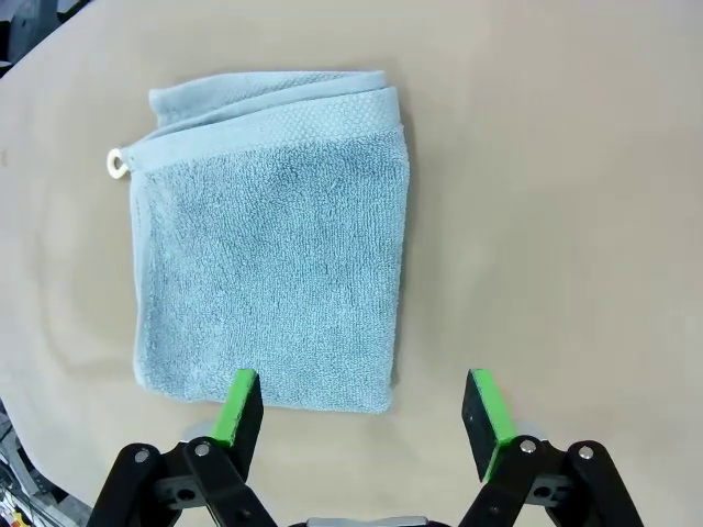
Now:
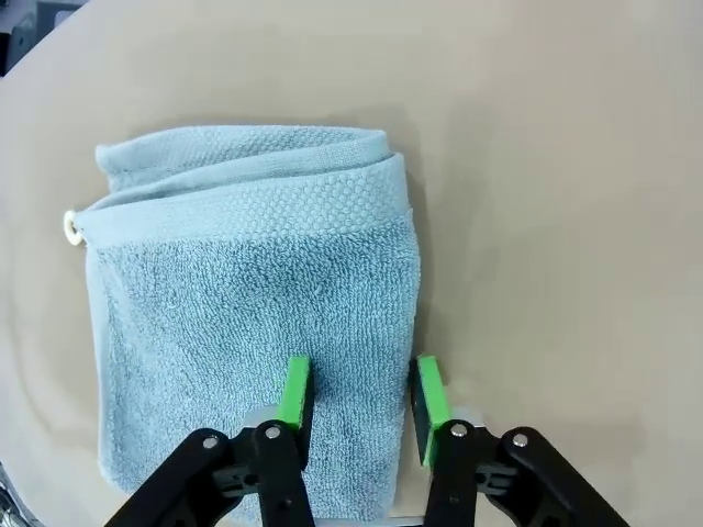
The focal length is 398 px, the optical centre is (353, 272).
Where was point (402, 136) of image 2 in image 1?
[396, 80]
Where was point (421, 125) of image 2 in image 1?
[409, 72]
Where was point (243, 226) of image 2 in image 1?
[280, 136]
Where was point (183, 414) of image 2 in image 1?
[215, 308]
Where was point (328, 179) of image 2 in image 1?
[345, 99]
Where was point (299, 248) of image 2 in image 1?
[322, 150]
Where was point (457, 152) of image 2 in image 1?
[436, 90]
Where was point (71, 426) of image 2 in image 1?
[94, 358]
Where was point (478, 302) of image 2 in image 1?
[453, 199]
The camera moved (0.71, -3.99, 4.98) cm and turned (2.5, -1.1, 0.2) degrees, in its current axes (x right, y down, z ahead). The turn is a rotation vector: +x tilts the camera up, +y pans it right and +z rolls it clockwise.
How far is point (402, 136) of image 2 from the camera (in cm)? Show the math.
Same point in image 1: (396, 80)
Lens distortion: too large to triangulate
Depth by eye ≈ 14.0 cm
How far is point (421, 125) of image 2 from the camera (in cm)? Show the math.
Same point in image 1: (409, 72)
Lens distortion: too large to triangulate
Depth by eye ≈ 13.7 cm
